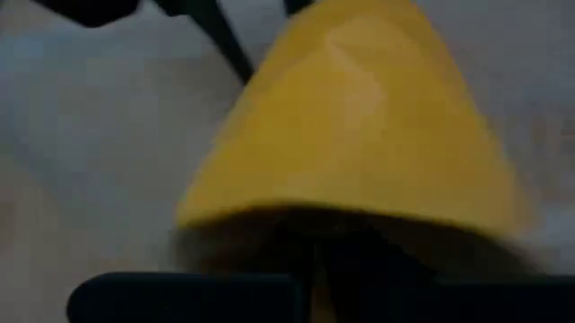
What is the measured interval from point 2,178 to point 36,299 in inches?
3.37

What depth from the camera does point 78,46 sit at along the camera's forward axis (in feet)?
0.789

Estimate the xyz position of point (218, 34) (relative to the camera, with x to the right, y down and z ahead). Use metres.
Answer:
(-0.031, -0.058, 0.131)

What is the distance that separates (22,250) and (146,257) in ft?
0.213

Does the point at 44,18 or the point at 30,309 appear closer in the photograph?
the point at 30,309

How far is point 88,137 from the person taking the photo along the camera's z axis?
18.1 centimetres

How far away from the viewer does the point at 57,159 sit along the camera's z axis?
0.569 feet

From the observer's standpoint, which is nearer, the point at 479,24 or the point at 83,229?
the point at 83,229

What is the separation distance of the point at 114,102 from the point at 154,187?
83 millimetres

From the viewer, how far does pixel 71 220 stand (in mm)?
148

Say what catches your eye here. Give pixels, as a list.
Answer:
- mug [360,117]

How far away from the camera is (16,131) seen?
0.190 meters

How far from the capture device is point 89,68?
0.727 feet

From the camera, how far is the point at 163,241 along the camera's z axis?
138 millimetres

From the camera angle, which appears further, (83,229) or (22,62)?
(22,62)

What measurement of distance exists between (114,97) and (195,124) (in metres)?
0.070

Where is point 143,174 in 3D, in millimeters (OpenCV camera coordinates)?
(-80, 7, 161)

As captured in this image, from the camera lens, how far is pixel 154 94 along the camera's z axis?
19.8 cm
